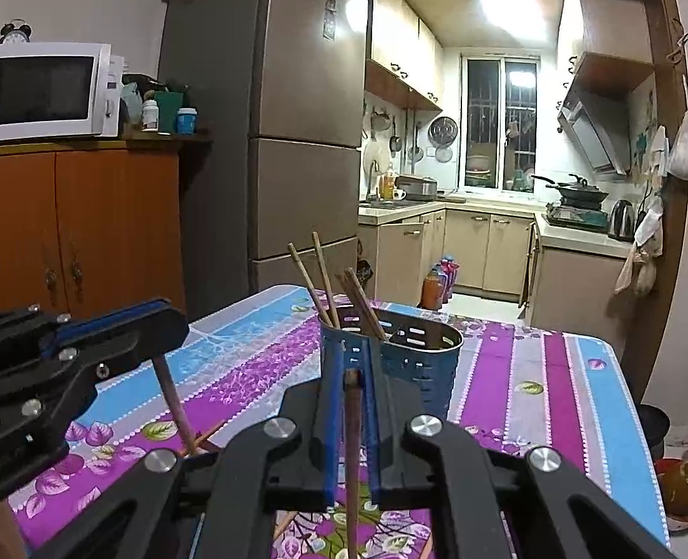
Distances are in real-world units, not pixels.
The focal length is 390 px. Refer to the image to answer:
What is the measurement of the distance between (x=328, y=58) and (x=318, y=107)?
0.191 m

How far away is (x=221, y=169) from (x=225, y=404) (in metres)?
0.823

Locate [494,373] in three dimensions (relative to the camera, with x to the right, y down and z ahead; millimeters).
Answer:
(234, 148, 553)

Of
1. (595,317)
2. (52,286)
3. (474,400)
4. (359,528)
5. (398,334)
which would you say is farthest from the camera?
(595,317)

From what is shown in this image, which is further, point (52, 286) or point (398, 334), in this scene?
point (52, 286)

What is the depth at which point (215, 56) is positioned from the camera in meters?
1.028

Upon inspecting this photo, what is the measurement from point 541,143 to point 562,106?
31.55 inches

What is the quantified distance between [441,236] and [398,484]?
319.1 cm

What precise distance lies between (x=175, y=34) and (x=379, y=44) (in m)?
1.260

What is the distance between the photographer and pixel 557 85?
9.210ft

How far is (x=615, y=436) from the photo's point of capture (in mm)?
372

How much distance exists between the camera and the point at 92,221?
829mm

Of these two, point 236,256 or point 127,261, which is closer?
point 127,261

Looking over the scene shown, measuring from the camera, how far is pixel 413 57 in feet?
8.031

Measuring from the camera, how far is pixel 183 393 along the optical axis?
0.481m

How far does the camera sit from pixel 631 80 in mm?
1369

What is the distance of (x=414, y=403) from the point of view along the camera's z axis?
0.092 meters

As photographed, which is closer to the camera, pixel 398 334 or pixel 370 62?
pixel 398 334

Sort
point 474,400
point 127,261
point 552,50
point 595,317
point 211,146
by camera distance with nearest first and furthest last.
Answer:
point 474,400, point 127,261, point 211,146, point 595,317, point 552,50

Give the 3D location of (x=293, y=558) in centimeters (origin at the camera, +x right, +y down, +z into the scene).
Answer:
(-4.3, 23.2, 25.4)

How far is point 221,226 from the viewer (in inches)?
44.60

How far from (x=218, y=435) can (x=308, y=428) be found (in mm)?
379

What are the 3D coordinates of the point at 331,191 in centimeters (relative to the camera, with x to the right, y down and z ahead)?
(-4.5, -30.7, 131.0)
